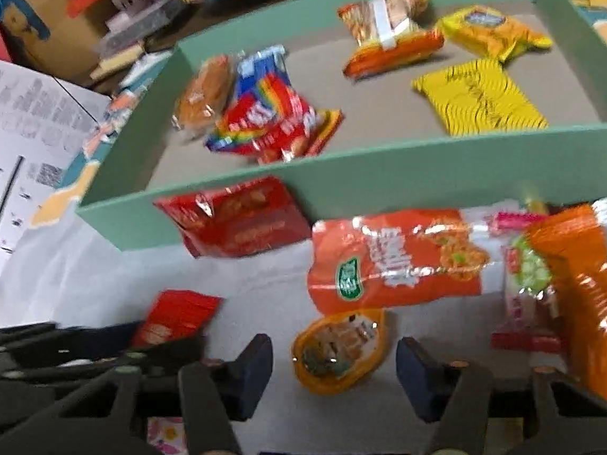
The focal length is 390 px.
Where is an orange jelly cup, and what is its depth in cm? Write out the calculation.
Position in the image: (339, 351)
Edge pixels: (337, 314), (352, 387)
Size in pixels = sqrt((352 - 337)^2 + (387 - 314)^2) = 75 px
Real size ≈ 3.6 cm
Distance = focal length * real size / size in pixels = 390 * 3.6 / 75 = 18.7 cm
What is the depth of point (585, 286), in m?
0.129
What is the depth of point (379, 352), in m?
0.175
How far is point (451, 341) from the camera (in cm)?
17.6
